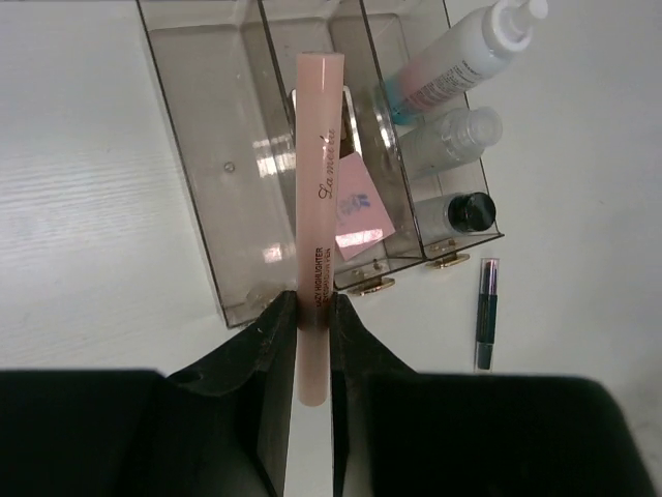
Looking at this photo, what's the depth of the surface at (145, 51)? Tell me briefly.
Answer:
Maybe 30.2 centimeters.
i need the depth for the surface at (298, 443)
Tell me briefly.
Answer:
About 34.2 centimeters from the camera.
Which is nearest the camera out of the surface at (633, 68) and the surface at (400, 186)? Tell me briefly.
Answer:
The surface at (400, 186), by the look of it.
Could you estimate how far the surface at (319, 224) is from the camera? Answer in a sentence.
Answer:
The depth is 12.8 centimeters.
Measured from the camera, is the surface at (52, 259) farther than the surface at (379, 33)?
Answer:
no
